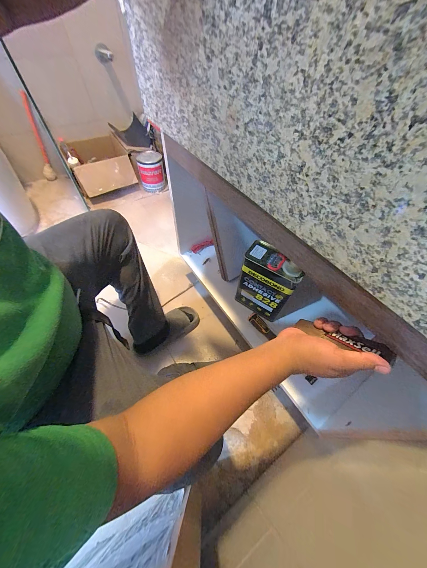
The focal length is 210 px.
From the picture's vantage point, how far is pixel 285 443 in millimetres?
676

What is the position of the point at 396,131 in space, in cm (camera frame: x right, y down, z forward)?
(13.9, -11.6, 16.1)

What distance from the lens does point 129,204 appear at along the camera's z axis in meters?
1.383

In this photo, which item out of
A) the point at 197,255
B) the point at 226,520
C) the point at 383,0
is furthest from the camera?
the point at 197,255

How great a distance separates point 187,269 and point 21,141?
133.1 centimetres

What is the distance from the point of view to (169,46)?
33.1 centimetres

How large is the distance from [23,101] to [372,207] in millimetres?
1834

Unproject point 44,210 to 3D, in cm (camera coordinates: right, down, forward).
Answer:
(-100.1, -43.7, 125.3)

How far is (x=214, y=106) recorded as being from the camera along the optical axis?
1.011ft

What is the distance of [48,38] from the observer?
1.201m

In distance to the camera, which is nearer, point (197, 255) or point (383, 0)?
point (383, 0)

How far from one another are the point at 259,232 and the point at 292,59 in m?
0.236

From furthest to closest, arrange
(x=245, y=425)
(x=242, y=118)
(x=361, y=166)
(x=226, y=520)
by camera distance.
(x=245, y=425)
(x=226, y=520)
(x=242, y=118)
(x=361, y=166)

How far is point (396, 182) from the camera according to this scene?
0.573ft

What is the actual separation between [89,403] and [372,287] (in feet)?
1.302

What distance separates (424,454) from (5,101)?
2092mm

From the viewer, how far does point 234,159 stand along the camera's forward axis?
0.323 meters

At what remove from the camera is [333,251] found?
0.253 m

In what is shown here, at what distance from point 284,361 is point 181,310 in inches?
25.24

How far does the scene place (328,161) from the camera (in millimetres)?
212

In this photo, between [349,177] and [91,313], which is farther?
[91,313]

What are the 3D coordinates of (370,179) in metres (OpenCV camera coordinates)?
(0.140, -0.093, 0.189)

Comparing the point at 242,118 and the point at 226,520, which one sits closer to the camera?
the point at 242,118
